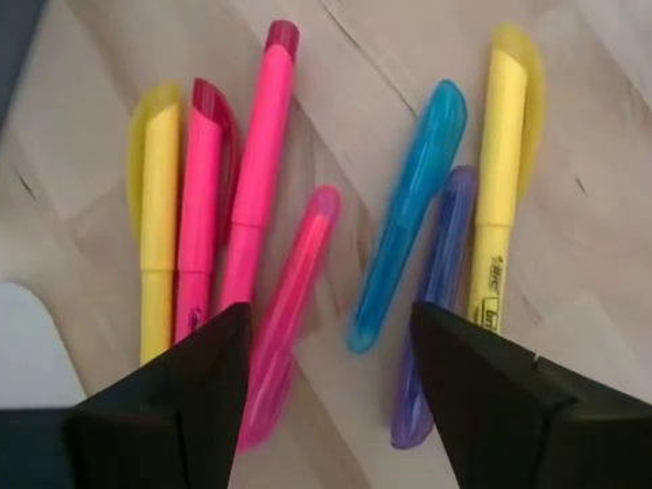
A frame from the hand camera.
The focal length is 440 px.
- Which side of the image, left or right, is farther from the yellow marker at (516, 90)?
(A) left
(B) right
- A
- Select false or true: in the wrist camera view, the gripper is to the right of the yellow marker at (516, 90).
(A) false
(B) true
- A
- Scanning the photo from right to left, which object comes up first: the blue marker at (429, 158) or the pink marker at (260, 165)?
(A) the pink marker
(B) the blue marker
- B
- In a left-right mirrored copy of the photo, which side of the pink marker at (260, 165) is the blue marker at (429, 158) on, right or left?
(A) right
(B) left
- B
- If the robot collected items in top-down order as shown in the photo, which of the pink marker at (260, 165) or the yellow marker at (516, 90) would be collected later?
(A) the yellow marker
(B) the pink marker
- B
